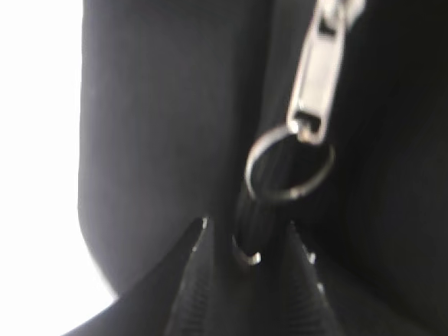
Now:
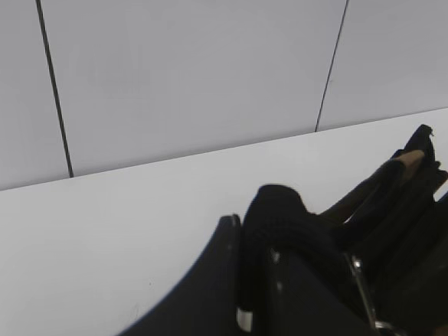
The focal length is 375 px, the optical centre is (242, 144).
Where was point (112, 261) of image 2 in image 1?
out of view
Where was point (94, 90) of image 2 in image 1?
out of view
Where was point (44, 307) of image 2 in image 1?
out of view
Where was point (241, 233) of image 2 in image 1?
on the gripper
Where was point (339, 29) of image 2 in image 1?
out of view
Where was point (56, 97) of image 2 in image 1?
out of view
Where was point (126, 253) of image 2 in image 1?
out of view
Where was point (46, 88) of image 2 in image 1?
out of view
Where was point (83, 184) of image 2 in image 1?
out of view
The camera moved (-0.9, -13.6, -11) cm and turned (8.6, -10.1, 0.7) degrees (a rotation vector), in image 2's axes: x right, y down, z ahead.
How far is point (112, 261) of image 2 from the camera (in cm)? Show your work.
Same point in image 1: out of view, so can't triangulate
Depth by eye: about 34.8 cm
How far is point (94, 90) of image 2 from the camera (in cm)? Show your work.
Same point in image 1: out of view, so can't triangulate
Depth by eye: about 40.6 cm
